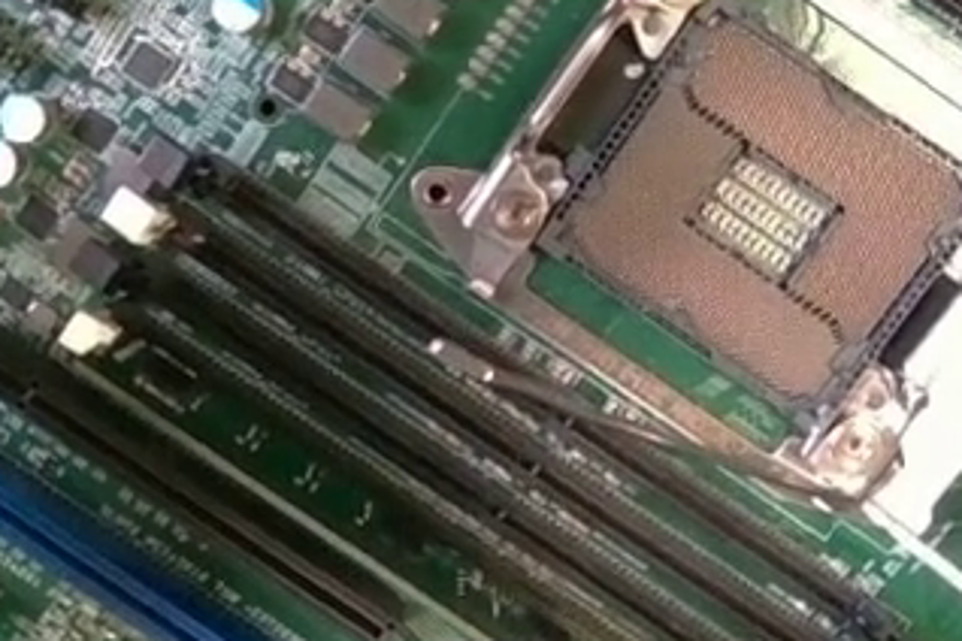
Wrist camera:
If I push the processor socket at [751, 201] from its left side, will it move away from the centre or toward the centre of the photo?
Away from the centre
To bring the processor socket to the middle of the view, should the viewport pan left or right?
Right
